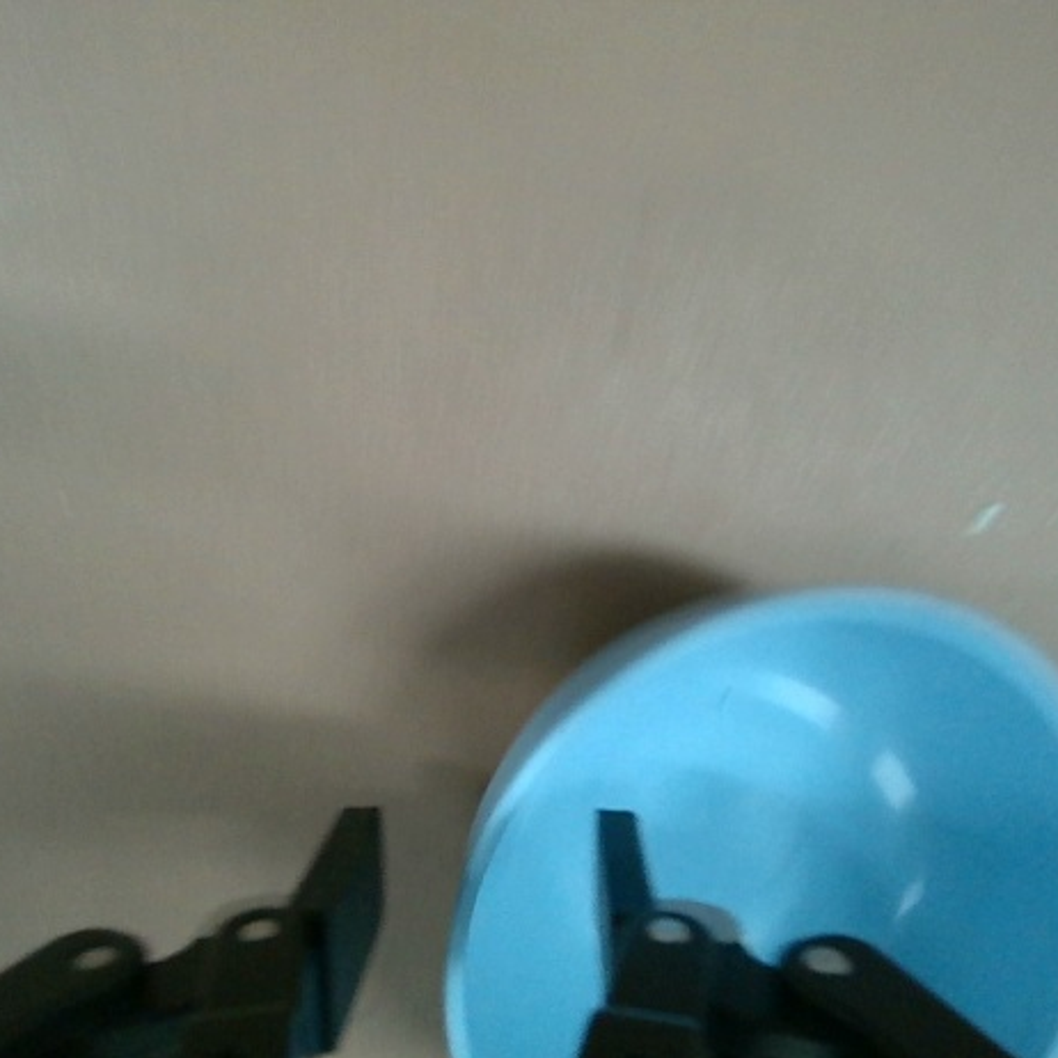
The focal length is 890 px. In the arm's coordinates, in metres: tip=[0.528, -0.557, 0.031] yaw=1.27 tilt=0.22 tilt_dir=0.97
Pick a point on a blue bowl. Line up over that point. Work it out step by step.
Blue bowl: pixel (866, 766)
Spot straight below the gripper: (473, 855)
Offset right in the image ≈ 0.087 m
Offset up in the image ≈ 0.011 m
Image right, in the arm's axes = (cos(yaw), sin(yaw)) = (cos(1.27), sin(1.27)) = (0.296, 0.955)
Image up, in the arm's axes = (-sin(yaw), cos(yaw)) = (-0.955, 0.296)
Move = offset right × image right + offset up × image up = 0.087 × (0.296, 0.955) + 0.011 × (-0.955, 0.296) = (0.015, 0.086) m
New position = tip + move = (0.528, -0.557) + (0.015, 0.086) = (0.543, -0.471) m
Length of the move = √(0.015² + 0.086²) = 0.087 m
Already lined up (within 0.02 m)? 0.087 ≥ 0.02, so no
